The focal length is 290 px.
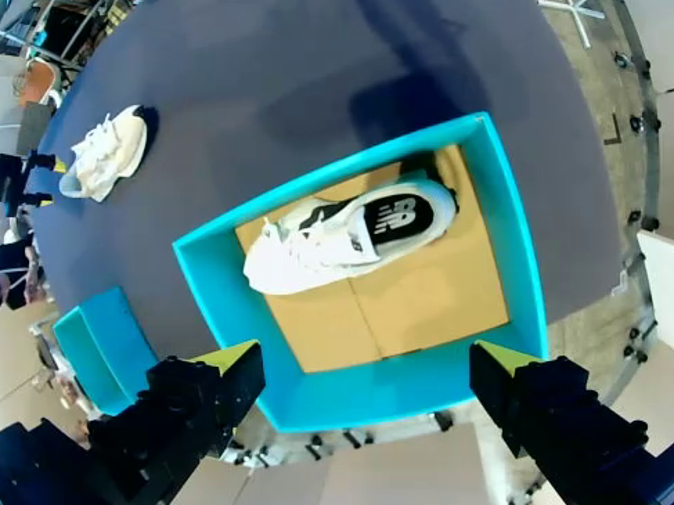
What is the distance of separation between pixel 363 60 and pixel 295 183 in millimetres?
231

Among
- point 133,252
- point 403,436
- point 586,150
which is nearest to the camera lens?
point 586,150

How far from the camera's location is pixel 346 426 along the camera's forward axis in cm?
33.8

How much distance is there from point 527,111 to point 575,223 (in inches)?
7.26

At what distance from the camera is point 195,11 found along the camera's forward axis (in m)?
0.373

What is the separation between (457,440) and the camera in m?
1.136

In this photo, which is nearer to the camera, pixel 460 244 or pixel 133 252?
pixel 460 244

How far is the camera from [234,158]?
0.425 metres

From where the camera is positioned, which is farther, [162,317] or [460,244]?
[162,317]

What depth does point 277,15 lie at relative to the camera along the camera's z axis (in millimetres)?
351

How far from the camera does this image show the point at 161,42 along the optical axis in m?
0.403

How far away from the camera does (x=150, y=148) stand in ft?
1.514

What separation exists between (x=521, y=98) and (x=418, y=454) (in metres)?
1.515

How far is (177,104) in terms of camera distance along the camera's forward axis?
426mm

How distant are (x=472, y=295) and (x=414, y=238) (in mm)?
168

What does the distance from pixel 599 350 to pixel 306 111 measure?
72.35 inches

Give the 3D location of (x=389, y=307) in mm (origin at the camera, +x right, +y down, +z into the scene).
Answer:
(77, 83, 426)

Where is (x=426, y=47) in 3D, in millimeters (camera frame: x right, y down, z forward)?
(119, -286, 322)

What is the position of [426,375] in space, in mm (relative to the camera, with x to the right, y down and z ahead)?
(121, 173, 368)

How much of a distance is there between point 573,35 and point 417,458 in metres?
2.255

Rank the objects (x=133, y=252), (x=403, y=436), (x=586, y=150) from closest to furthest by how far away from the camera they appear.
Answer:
(x=586, y=150) → (x=133, y=252) → (x=403, y=436)

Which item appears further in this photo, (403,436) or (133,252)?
(403,436)

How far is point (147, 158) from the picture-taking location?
46.8 centimetres
